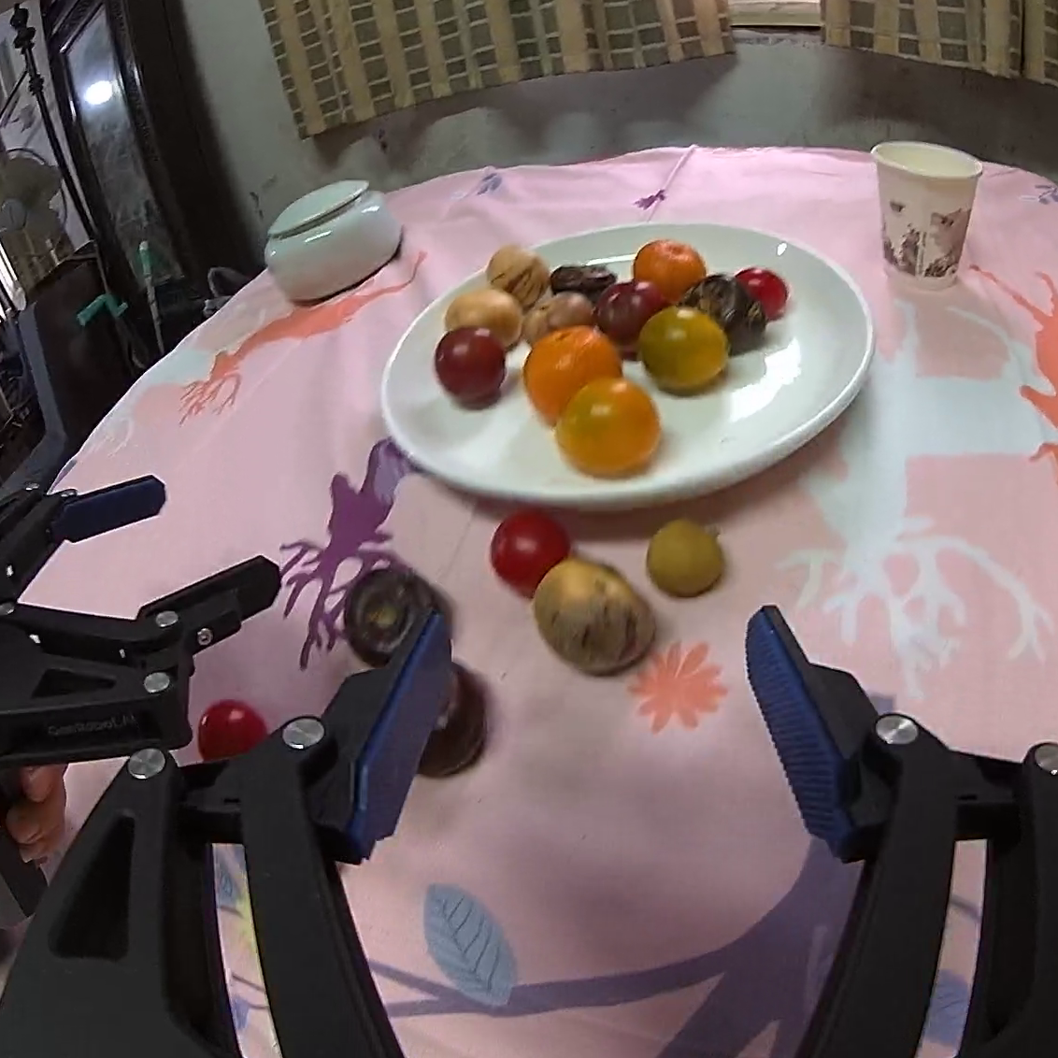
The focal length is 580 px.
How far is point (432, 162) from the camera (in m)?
1.064
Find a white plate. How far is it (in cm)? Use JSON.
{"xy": [815, 414], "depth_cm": 20.9}
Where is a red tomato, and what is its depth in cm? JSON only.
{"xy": [527, 551], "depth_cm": 20.3}
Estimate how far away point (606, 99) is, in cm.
90.0
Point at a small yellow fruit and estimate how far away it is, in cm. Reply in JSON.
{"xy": [684, 556], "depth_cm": 19.5}
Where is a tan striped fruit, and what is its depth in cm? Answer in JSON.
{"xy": [595, 617], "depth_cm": 17.3}
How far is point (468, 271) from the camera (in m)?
0.434
